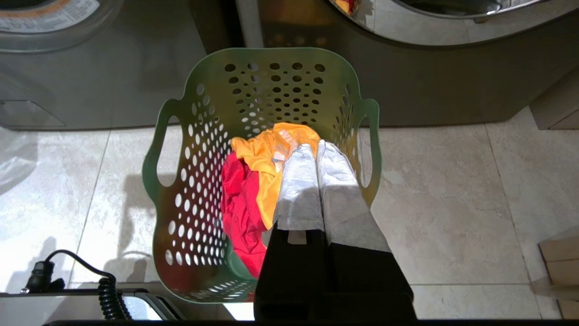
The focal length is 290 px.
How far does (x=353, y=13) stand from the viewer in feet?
1.429

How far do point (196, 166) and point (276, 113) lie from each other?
0.225 m

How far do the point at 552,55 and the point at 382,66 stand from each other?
1.014 ft

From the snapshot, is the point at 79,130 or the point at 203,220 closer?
the point at 203,220

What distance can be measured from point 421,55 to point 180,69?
0.465m

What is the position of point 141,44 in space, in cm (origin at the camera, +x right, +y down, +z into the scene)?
(-27.2, -21.6, 52.8)

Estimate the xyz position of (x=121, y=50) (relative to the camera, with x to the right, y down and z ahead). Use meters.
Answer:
(-0.314, -0.207, 0.537)

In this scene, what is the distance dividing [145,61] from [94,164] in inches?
13.78

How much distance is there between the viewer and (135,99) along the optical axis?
2.186 feet

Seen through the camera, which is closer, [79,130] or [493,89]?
[493,89]

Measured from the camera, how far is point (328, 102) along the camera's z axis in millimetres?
572

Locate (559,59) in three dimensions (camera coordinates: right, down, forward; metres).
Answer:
(0.504, -0.194, 0.541)

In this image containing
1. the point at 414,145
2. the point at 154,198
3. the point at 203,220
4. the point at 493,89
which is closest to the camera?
the point at 154,198

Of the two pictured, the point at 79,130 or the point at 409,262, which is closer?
the point at 409,262

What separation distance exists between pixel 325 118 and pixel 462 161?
0.386m

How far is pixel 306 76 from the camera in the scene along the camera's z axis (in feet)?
1.736

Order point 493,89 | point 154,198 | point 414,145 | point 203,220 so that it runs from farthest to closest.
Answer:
1. point 414,145
2. point 493,89
3. point 203,220
4. point 154,198

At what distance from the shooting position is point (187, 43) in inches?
21.15

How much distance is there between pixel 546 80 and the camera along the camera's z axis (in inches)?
23.57

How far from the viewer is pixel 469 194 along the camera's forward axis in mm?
698

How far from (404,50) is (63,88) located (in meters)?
0.694

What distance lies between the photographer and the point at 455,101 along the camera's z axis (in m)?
0.652

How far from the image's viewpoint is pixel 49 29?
50.9cm
